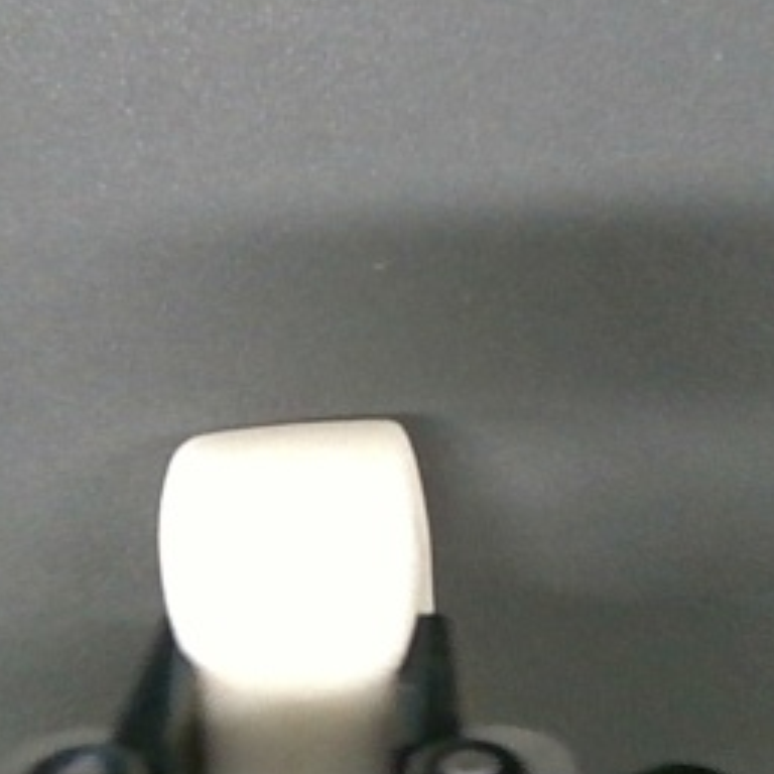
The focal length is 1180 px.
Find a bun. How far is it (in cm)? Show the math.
Pixel: (288, 597)
Edge pixels: (189, 666), (409, 644)
Span in the image = √((409 - 189)² + (666 - 644)²) = 221 px
Physical span ≈ 2.6 cm
Depth = focal length × physical span / span in the image = 1180 × 2.6 / 221 = 13.9 cm
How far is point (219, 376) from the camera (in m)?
0.171
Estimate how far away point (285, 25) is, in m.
0.162
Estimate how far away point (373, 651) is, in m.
0.137
